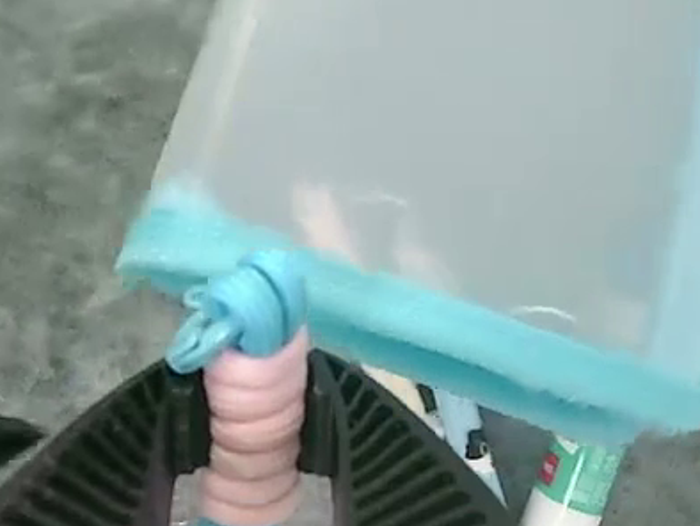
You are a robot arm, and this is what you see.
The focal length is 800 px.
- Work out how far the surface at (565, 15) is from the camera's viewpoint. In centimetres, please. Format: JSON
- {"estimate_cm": 22.8}
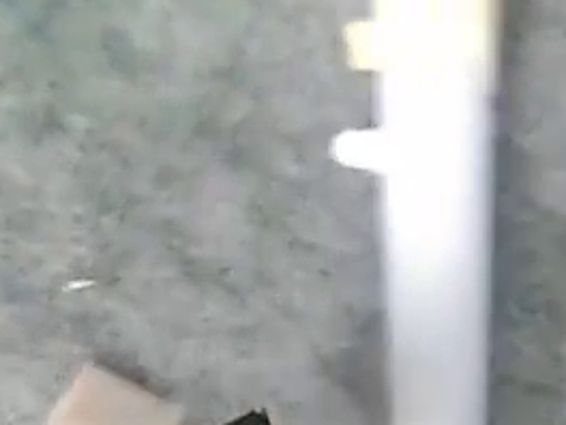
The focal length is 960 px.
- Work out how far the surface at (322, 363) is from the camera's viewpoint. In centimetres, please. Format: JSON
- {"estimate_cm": 13.1}
